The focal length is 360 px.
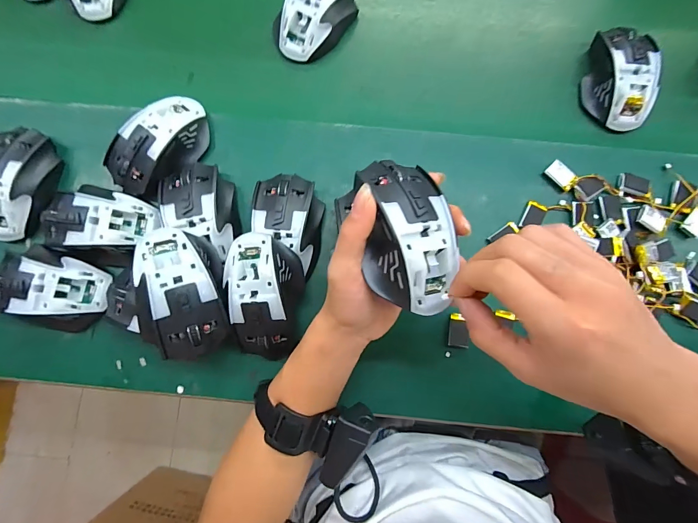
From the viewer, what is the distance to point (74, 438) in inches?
43.51

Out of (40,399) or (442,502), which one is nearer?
(442,502)

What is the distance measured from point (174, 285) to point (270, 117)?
21.6cm

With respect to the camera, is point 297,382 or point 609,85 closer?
point 297,382

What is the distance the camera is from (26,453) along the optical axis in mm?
1104

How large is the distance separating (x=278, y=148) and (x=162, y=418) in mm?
1062

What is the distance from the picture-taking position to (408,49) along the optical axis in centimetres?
41.1

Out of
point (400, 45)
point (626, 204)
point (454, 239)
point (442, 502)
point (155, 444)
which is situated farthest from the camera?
point (155, 444)

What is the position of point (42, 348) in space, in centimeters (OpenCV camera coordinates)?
(-31.7, 9.0, 37.1)

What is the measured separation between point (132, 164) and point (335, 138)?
0.21 m

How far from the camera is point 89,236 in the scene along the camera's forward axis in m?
0.34

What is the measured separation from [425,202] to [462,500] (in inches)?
11.27

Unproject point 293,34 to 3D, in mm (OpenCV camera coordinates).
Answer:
(-63, -259, 399)

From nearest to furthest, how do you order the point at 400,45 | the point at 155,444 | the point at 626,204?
the point at 626,204 → the point at 400,45 → the point at 155,444

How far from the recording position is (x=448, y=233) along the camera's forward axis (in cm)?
24.6

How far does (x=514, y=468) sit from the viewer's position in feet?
1.35

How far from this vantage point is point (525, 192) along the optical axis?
38.2 centimetres

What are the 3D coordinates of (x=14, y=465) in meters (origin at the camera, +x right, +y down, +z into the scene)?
(-1.018, 0.619, 1.101)

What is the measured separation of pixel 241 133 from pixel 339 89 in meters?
0.12

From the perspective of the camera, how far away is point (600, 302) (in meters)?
0.17

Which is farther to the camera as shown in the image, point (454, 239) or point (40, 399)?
point (40, 399)

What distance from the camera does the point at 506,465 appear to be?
40.9 cm

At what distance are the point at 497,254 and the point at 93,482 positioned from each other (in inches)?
54.75
